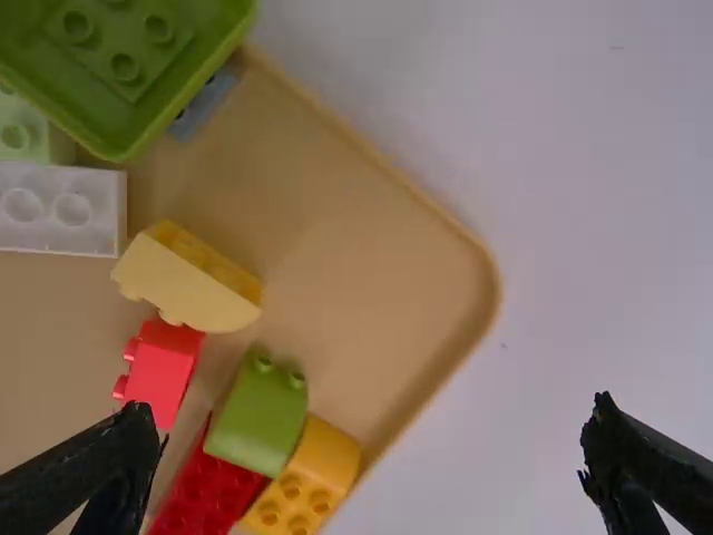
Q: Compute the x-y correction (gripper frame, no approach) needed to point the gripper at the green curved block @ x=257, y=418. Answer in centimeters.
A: 4.5 centimeters to the left; 5.9 centimeters down
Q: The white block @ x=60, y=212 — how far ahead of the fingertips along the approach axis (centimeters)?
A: 8.0 centimeters
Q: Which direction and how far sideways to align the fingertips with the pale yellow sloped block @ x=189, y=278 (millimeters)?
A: 63 millimeters to the left
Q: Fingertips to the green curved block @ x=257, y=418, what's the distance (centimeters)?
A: 9.7 centimeters
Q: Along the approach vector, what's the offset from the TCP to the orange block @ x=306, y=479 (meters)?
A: 0.064 meters
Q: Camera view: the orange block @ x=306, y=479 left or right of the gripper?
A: left
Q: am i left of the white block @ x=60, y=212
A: no
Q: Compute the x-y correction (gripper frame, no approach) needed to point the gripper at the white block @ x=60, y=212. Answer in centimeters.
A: 11.2 centimeters to the left; 2.3 centimeters up
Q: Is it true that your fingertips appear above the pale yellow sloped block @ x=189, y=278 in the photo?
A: no
